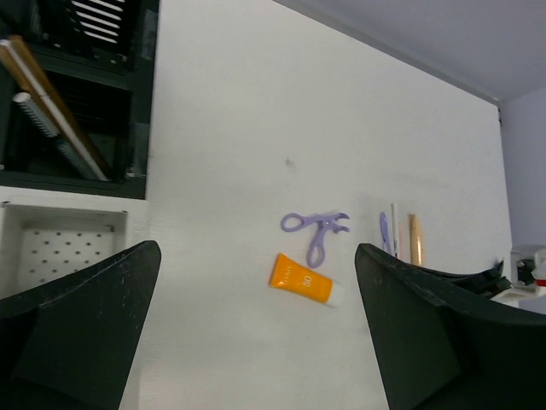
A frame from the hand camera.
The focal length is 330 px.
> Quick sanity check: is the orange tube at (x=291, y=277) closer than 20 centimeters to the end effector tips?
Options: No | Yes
No
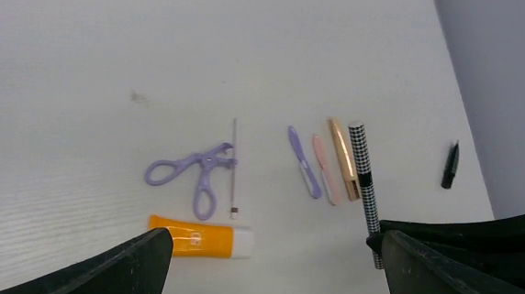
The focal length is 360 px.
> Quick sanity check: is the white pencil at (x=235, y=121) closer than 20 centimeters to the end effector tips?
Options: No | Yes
No
